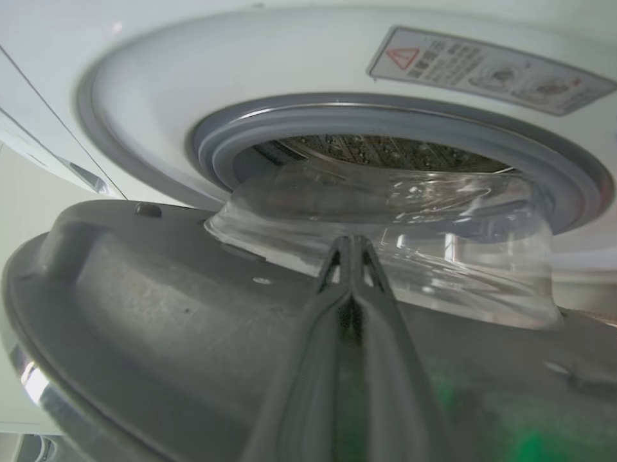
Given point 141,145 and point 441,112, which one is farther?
point 141,145

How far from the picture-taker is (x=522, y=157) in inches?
6.19

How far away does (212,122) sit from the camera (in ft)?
0.643

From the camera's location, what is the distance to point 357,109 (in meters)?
0.155

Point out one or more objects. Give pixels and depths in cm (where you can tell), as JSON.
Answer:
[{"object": "glass bowl", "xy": [425, 256]}, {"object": "grey gasket", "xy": [387, 119], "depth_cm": 15.7}, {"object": "washing machine door", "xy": [148, 308]}]

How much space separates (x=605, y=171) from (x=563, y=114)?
6.5cm

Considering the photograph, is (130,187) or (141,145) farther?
(130,187)

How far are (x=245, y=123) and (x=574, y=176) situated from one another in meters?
0.192

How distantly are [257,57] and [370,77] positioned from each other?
1.85 inches

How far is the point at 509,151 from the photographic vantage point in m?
0.156

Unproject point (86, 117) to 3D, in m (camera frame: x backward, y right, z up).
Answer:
(-0.200, -0.132, 0.068)

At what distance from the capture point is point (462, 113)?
141 mm

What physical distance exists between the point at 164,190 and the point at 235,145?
0.180m

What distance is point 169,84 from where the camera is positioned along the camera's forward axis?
161 millimetres

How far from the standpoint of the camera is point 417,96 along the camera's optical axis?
13.7cm

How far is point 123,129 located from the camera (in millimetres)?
225

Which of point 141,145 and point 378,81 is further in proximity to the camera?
point 141,145

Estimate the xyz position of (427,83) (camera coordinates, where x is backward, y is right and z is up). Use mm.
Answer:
(-125, 49, 61)
